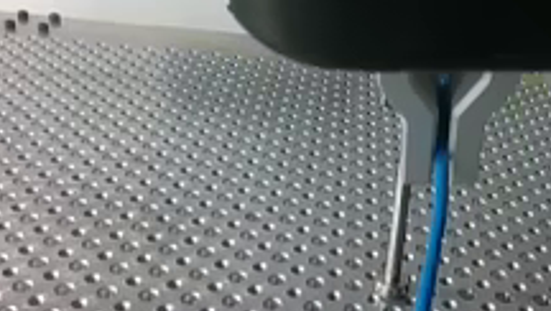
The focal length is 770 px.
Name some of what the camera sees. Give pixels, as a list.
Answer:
- blue cable (427,279)

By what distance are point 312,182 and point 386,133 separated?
0.099m

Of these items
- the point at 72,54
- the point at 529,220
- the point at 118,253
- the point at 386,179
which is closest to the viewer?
the point at 118,253

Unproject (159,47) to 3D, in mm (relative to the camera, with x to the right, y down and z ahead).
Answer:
(-103, -97, 711)

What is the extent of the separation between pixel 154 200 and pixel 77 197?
1.73 inches

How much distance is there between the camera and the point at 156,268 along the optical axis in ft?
1.366

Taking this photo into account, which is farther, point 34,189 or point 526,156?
point 526,156

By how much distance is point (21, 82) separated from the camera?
62.8cm

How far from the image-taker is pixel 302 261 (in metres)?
0.425

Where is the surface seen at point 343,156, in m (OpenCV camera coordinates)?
(0.047, 0.001, 0.542)

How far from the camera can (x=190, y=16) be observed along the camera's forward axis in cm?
121.9

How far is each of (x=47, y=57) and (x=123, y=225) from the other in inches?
11.02

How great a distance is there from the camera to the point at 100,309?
0.385 m

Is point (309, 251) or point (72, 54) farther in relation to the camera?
point (72, 54)

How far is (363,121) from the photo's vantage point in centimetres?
59.8

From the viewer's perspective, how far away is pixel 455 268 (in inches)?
16.66

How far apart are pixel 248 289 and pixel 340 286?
47mm

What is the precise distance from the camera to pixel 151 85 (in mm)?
637
